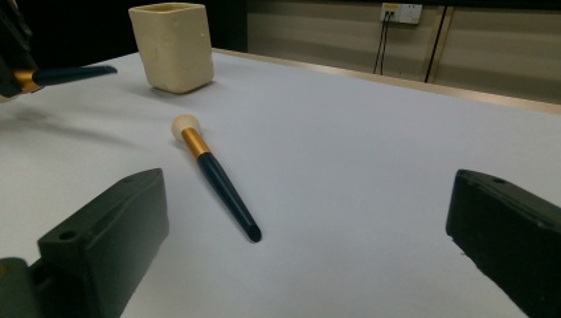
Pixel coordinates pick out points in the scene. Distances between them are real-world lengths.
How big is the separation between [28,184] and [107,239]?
0.258 metres

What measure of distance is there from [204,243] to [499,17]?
148.3 centimetres

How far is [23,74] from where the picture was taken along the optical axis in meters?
0.312

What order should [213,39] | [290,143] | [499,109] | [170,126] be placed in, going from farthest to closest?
[213,39], [499,109], [170,126], [290,143]

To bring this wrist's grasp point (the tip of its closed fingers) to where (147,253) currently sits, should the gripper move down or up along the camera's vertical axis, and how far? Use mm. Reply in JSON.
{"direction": "down", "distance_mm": 20}

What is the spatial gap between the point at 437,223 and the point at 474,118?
0.196 m

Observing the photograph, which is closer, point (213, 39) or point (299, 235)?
point (299, 235)

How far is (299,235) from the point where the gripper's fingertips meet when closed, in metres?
0.094

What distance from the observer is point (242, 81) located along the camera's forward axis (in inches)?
17.80

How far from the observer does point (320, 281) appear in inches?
6.54

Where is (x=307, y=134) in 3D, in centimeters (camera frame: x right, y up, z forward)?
(3.0, 2.6, 30.9)

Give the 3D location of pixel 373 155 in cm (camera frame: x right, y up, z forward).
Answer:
(8.9, 0.3, 27.2)

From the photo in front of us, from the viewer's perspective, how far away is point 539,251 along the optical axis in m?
0.063

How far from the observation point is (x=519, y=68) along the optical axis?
120.3cm

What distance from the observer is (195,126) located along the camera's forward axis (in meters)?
0.289

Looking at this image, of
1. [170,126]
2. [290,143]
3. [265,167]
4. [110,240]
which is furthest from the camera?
[170,126]

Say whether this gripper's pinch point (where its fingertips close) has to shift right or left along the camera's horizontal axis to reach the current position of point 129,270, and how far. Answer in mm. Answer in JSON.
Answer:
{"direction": "left", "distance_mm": 46}

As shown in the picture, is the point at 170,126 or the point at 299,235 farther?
the point at 170,126

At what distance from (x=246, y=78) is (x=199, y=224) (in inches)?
12.29

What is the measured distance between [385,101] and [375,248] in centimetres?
24.6

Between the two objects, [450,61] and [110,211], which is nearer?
[110,211]

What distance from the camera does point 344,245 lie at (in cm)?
18.7

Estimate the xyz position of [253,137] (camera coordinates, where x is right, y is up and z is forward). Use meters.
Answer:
(-0.028, 0.023, 0.308)

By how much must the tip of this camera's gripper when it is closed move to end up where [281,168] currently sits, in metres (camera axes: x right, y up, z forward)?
(-0.008, -0.003, 0.146)

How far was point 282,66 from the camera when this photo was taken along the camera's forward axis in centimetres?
50.9

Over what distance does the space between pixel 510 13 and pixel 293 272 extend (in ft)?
4.810

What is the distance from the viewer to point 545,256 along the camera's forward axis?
0.061m
